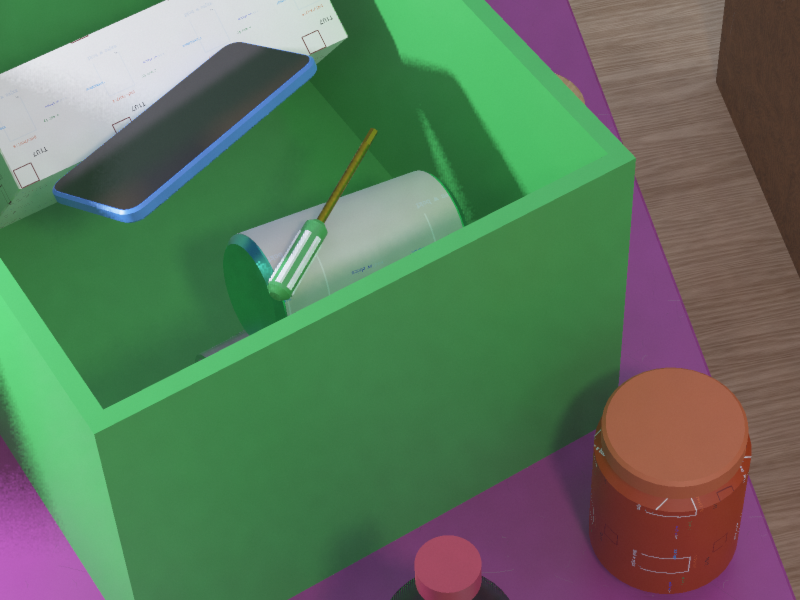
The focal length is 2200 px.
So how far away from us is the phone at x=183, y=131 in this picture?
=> 1163 millimeters
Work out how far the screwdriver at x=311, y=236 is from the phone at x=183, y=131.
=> 90 millimeters
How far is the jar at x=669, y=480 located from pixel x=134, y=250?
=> 400 millimeters
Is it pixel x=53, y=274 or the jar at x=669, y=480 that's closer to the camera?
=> The jar at x=669, y=480
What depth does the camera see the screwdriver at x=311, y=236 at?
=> 1143 millimeters
